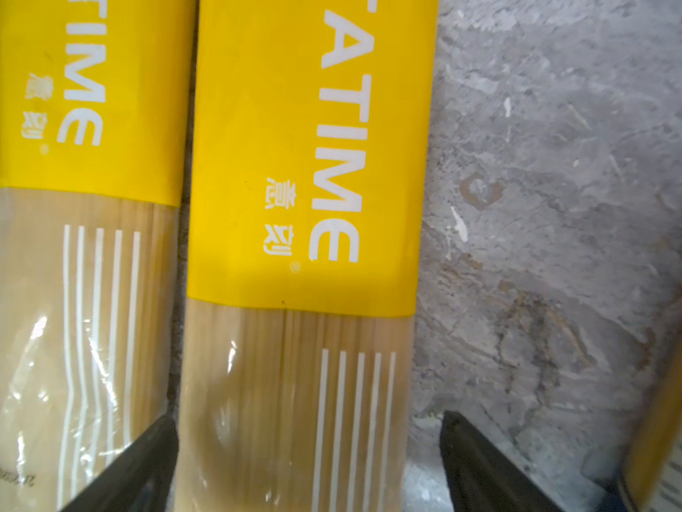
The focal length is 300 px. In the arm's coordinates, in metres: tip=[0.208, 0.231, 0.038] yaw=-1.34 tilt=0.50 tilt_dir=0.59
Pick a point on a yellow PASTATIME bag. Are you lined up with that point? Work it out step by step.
Yellow PASTATIME bag: pixel (315, 74)
Spot straight below the gripper: (301, 430)
Offset right in the picture ≈ 0.006 m
Offset up in the picture ≈ 0.103 m
Picture right, in the arm's axes = (cos(yaw), sin(yaw)) = (cos(-1.34), sin(-1.34)) = (0.229, -0.973)
Picture up, in the arm's axes = (-sin(yaw), cos(yaw)) = (0.973, 0.229)
Move = offset right · picture right + offset up · picture up = 0.006 · (0.229, -0.973) + 0.103 · (0.973, 0.229) = (0.102, 0.018) m
Goal = tip + move = (0.208, 0.231) + (0.102, 0.018) = (0.310, 0.249) m
Length of the move = √(0.102² + 0.018²) = 0.104 m
Lined up (within 0.02 m)? 0.104 ≥ 0.02, so no
